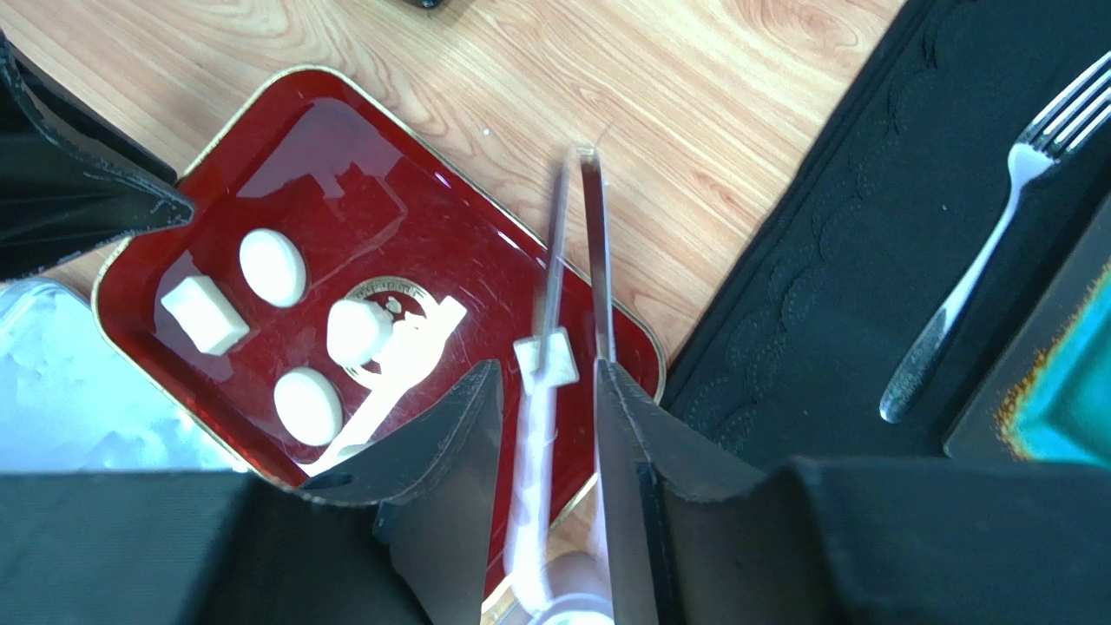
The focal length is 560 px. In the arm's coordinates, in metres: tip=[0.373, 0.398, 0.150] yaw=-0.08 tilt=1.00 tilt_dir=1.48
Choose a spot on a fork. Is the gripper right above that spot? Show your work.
Fork: at (1062, 127)
Going straight down, the gripper lands at: (548, 376)
Gap right in the picture ≈ 0.251 m
Gap up in the picture ≈ 0.117 m
Picture right, in the arm's axes = (cos(yaw), sin(yaw)) = (cos(-0.08), sin(-0.08)) = (0.997, -0.080)
Picture up, in the arm's axes = (-sin(yaw), cos(yaw)) = (0.080, 0.997)
Move = gap right × picture right + gap up × picture up = 0.251 × (0.997, -0.080) + 0.117 × (0.080, 0.997) = (0.260, 0.097) m
Target = tip + move = (0.373, 0.398) + (0.260, 0.097) = (0.633, 0.495) m
Length of the move = √(0.260² + 0.097²) = 0.278 m
Lined up (within 0.02 m)? 0.278 ≥ 0.02, so no
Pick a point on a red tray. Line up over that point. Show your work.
Red tray: at (314, 170)
Going straight down, the gripper lands at: (548, 376)
Gap right in the picture ≈ -0.116 m
Gap up in the picture ≈ 0.104 m
Picture right, in the arm's axes = (cos(yaw), sin(yaw)) = (cos(-0.08), sin(-0.08)) = (0.997, -0.080)
Picture up, in the arm's axes = (-sin(yaw), cos(yaw)) = (0.080, 0.997)
Move = gap right × picture right + gap up × picture up = -0.116 × (0.997, -0.080) + 0.104 × (0.080, 0.997) = (-0.107, 0.113) m
Target = tip + move = (0.373, 0.398) + (-0.107, 0.113) = (0.266, 0.511) m
Length of the move = √((-0.107)² + 0.113²) = 0.156 m
Lined up before moving (within 0.02 m)? 0.156 ≥ 0.02, so no
